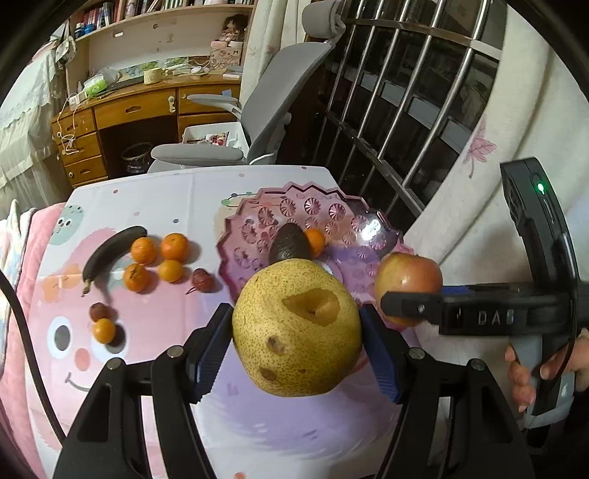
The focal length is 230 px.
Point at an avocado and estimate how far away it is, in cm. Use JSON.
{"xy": [291, 243], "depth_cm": 29.6}
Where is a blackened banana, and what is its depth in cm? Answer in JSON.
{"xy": [117, 245], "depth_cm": 27.7}
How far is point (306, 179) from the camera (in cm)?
49.8
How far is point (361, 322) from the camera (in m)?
0.107
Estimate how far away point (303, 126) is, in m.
0.856
